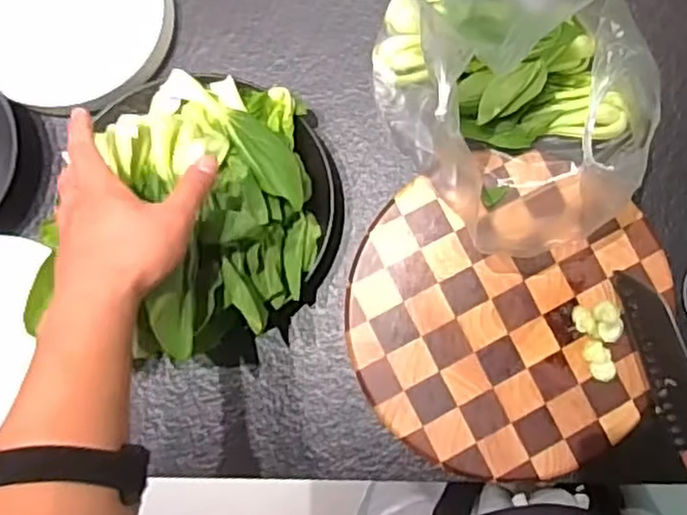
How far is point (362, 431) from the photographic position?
0.68 m

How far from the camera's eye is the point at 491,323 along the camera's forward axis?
64.2 cm

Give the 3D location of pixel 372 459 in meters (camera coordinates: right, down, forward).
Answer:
(0.033, 0.197, 0.675)

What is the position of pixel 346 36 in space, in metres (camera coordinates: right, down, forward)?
(0.005, -0.237, 0.719)

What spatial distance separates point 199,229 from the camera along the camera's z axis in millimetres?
591

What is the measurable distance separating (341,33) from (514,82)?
20.3 cm

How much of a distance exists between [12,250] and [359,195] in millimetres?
346

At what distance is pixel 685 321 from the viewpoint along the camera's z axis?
0.62 m

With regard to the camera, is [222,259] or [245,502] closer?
[222,259]

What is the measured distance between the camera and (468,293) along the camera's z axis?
0.65 metres

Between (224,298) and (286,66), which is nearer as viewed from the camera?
(224,298)

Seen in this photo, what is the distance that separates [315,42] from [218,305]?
0.30m

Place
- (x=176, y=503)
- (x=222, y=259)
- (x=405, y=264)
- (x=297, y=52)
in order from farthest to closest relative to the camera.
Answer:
(x=176, y=503) → (x=297, y=52) → (x=405, y=264) → (x=222, y=259)

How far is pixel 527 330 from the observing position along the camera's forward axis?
0.64m

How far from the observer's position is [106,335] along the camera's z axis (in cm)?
47.3

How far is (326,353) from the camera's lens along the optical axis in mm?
688

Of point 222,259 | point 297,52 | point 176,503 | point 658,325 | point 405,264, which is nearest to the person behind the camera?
point 658,325

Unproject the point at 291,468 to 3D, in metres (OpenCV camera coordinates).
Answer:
(-0.043, 0.202, 0.686)

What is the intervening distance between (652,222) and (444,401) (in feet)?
0.93

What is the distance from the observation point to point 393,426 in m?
0.65

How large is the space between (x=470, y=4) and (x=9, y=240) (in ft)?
1.69

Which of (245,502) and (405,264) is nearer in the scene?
(405,264)

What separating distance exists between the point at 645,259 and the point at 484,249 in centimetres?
16.5
